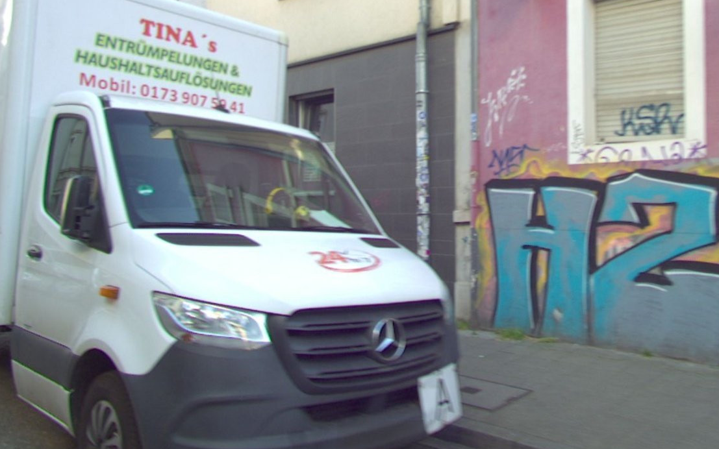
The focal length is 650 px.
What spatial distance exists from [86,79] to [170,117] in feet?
3.57

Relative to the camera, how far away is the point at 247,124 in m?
4.37

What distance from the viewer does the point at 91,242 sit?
3540mm

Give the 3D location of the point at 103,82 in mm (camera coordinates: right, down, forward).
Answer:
(-1791, -985, 4734)

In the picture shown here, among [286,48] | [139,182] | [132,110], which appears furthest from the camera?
[286,48]

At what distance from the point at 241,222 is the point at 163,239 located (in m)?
0.49

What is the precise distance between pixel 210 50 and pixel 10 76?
143 cm

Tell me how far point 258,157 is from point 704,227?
3659 millimetres

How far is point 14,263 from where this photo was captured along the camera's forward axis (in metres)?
4.45

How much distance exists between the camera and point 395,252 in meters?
3.89

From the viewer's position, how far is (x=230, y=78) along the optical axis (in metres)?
5.39

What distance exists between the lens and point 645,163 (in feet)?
18.0

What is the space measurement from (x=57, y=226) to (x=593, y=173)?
439 cm

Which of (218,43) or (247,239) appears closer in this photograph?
(247,239)

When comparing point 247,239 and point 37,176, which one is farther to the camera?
point 37,176

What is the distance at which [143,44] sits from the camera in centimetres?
492

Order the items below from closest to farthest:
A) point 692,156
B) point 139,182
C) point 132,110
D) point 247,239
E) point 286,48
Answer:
point 247,239, point 139,182, point 132,110, point 692,156, point 286,48

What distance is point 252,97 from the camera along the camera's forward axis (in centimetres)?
553

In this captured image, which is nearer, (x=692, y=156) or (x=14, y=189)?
(x=14, y=189)

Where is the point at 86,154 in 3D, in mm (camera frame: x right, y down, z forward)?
(-1569, -405, 3930)

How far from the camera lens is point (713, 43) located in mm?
5007

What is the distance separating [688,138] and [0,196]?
208 inches

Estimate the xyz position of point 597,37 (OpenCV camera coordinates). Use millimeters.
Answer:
(2315, -1767, 6025)
